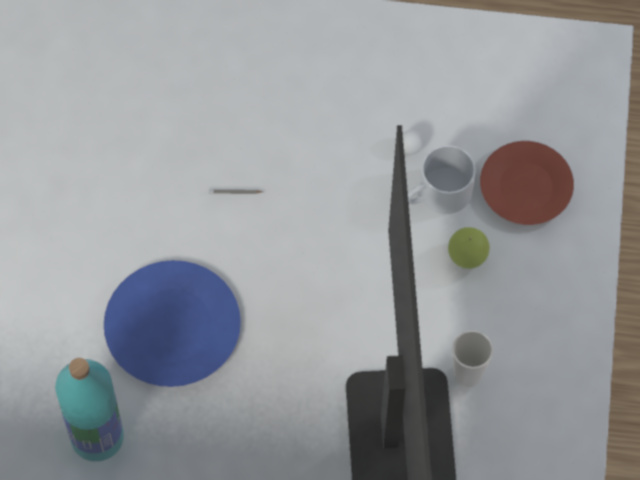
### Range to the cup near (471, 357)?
3.54 m

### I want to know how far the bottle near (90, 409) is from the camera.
3.27 m

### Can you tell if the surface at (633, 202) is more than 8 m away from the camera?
No

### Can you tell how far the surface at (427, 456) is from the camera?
2.94 m

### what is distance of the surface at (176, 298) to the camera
3.60 m

